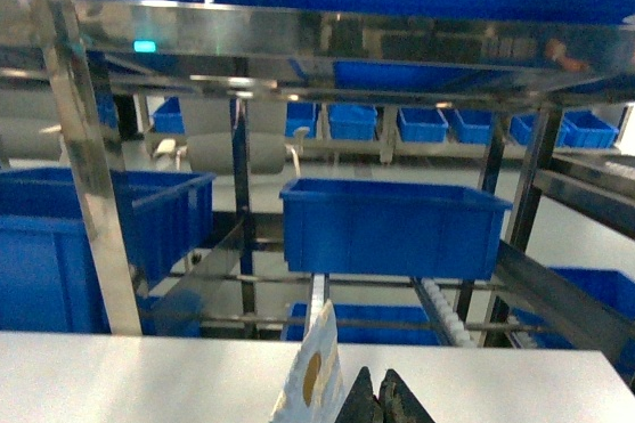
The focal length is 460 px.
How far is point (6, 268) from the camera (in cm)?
58.1
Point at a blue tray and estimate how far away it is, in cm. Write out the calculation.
Pixel: (333, 235)
Endpoints: (284, 224), (498, 233)
Size in the image = sqrt((498 - 284)**2 + (233 - 224)**2) = 214 px
Real size ~ 44.3 cm
Distance = focal length * real size / size in the image = 460 * 44.3 / 214 = 95.2 cm
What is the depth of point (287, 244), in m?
0.95
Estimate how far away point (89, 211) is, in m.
0.47
